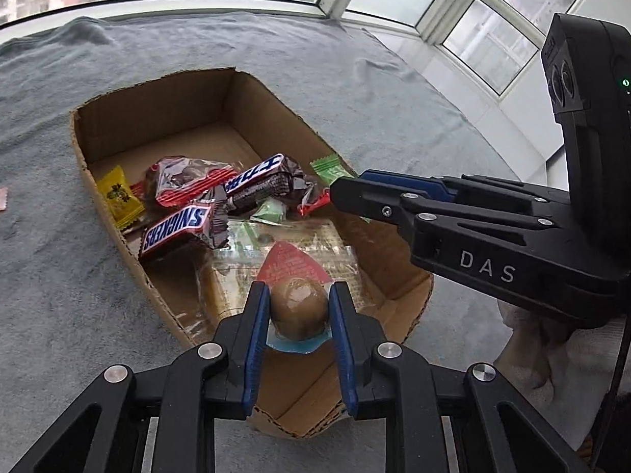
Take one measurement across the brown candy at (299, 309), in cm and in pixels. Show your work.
Actual span ~ 2.5 cm
Edge pixels: (299, 277), (299, 340)
Span in pixels = 340 - 277 = 63 px
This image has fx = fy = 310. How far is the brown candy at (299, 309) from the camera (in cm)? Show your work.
Distance = focal length * actual span / span in pixels = 310 * 2.5 / 63 = 12.3 cm
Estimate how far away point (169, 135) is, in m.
0.271
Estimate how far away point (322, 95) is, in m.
0.439
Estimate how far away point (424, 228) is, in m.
0.103
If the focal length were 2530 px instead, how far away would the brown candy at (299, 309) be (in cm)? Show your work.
Distance = focal length * actual span / span in pixels = 2530 * 2.5 / 63 = 100.4 cm
